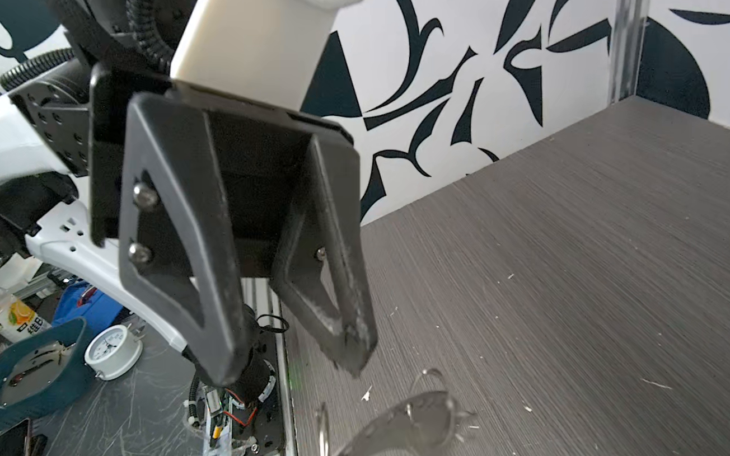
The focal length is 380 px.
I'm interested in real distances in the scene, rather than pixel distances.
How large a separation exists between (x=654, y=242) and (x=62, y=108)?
24.16 inches

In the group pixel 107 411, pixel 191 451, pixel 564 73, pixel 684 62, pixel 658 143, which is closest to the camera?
pixel 191 451

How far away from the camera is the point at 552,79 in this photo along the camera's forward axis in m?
0.766

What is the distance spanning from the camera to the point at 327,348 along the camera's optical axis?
124 mm

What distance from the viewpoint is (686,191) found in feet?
1.808

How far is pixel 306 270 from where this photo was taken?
157 millimetres

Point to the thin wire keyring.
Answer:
[324, 434]

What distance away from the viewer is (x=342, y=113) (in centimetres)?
68.6

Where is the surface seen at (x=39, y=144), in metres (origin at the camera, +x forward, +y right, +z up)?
(0.248, -0.229, 0.055)

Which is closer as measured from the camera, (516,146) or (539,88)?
(539,88)

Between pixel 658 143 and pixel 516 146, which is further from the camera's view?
pixel 516 146

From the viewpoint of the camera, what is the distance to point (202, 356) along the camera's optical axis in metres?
0.099

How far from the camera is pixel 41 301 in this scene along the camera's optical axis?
95.3cm

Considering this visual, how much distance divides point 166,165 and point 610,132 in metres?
0.760

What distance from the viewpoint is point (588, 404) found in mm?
383

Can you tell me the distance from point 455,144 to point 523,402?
0.496 meters

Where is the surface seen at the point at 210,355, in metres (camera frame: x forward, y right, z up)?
(0.095, -0.042, -0.032)

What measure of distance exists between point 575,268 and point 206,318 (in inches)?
20.27
